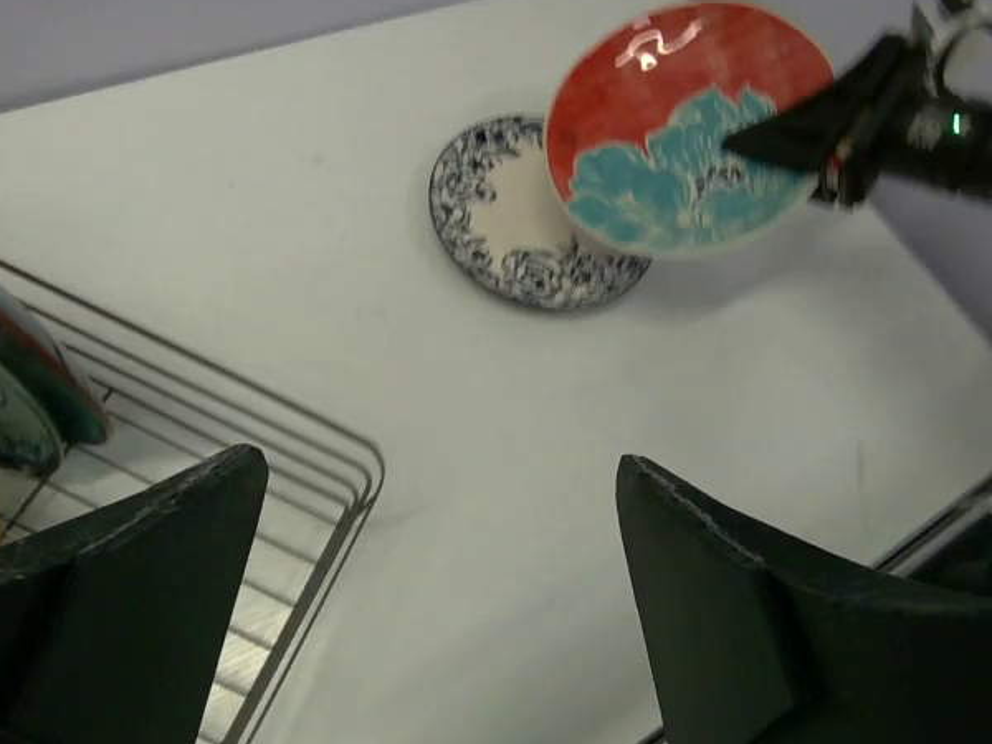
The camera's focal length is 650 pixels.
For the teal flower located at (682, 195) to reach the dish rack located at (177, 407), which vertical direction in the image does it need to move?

down

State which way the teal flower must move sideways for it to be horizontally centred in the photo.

left

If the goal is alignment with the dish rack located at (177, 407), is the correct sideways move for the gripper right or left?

left

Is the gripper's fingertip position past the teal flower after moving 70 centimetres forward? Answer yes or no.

yes

